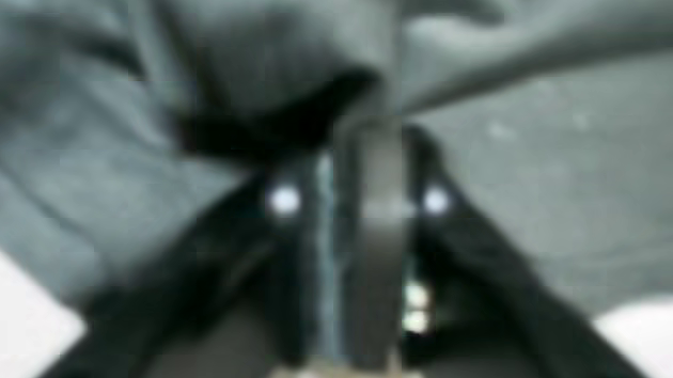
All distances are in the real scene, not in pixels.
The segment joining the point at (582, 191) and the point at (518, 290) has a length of 6.2 centimeters.
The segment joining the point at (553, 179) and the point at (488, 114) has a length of 2.1 centimeters.
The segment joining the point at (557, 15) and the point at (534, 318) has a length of 7.8 centimeters.
